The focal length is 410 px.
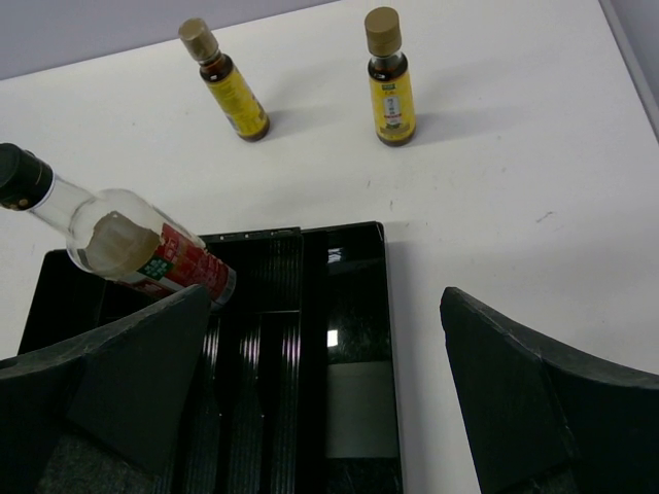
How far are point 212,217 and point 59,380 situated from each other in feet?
1.36

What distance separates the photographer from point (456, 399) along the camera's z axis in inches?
13.87

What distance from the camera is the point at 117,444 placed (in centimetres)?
9.0

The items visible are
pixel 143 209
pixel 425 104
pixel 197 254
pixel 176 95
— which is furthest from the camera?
pixel 176 95

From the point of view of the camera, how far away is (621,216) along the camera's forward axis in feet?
1.24

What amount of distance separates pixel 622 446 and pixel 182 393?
0.11 m

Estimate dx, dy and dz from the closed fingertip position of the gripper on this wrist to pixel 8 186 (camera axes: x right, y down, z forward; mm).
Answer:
(-163, -48, 55)

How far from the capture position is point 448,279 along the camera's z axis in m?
0.39

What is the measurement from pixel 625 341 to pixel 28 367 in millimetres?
408

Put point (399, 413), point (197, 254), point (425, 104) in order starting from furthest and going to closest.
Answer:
1. point (425, 104)
2. point (399, 413)
3. point (197, 254)

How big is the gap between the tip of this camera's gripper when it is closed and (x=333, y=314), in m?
0.26

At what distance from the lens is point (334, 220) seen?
0.44 meters

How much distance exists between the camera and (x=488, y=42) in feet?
1.57

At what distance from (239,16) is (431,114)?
0.32m

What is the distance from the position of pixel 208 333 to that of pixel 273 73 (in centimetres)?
34.1

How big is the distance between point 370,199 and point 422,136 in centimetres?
9.5

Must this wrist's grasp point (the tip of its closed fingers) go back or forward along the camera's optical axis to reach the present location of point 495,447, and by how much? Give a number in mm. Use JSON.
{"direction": "back", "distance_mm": 53}

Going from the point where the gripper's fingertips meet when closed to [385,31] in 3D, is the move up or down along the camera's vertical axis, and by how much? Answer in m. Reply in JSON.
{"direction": "up", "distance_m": 0.186}

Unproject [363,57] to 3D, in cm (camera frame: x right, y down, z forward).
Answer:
(3.3, -23.7, 50.9)

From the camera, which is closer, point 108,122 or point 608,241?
point 608,241

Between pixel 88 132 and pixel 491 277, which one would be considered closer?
pixel 491 277

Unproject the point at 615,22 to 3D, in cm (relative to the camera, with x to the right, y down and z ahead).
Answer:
(33.1, -26.6, 47.9)

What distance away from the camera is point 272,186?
1.536ft

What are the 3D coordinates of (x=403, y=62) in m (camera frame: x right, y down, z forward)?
(0.057, -0.161, 0.355)

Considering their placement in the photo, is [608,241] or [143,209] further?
[608,241]

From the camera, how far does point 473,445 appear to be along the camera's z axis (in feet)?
0.37

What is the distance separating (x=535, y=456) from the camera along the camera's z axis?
7.7 centimetres
